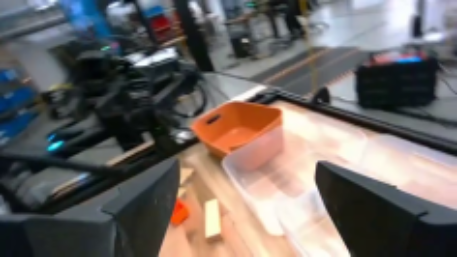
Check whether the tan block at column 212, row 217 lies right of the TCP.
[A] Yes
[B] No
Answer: [B] No
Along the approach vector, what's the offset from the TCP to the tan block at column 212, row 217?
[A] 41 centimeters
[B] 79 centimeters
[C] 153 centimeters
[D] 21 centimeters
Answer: [D] 21 centimeters
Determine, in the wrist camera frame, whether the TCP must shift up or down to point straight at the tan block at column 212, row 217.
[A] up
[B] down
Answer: [B] down
